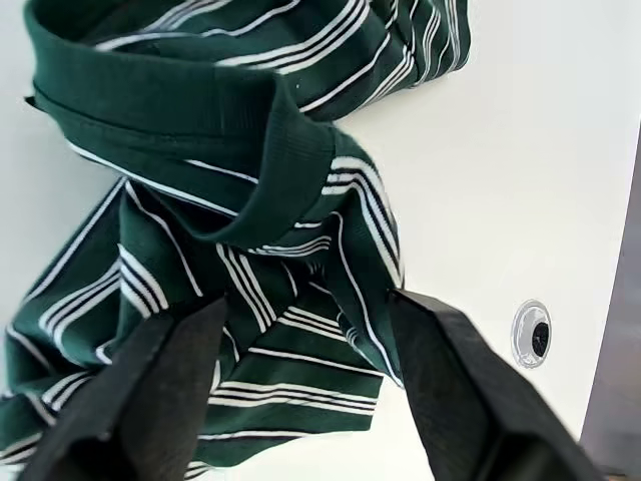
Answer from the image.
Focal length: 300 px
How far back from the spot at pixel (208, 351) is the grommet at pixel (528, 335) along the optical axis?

7.2 inches

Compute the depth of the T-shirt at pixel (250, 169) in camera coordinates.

3.3 inches

